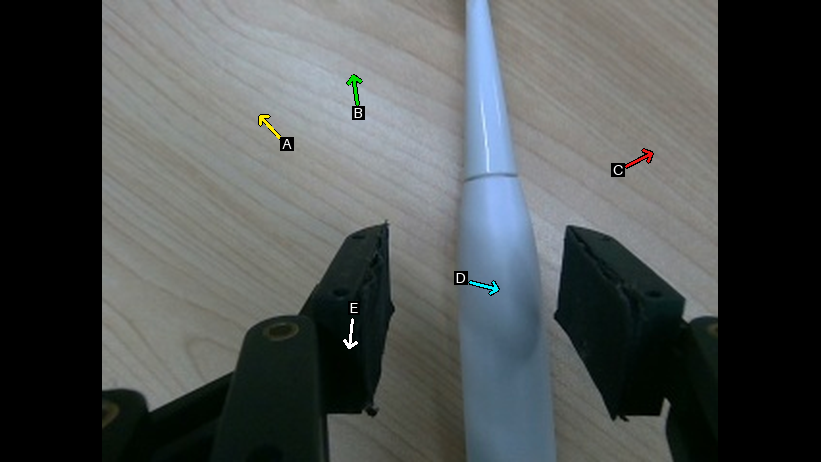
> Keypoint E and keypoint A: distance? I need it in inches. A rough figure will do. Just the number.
4
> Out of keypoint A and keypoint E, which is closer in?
keypoint E
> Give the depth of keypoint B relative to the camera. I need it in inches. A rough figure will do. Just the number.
5
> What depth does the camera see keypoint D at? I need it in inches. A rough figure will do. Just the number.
4
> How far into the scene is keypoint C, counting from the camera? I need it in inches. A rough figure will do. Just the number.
5
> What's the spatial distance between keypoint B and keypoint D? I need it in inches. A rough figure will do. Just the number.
3
